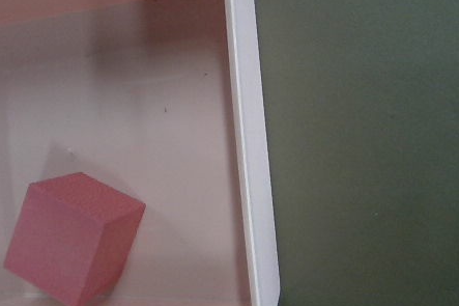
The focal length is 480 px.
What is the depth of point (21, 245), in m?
0.32
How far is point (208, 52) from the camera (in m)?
0.34
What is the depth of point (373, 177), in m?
0.31
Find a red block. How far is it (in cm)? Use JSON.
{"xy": [76, 229], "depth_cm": 30.6}
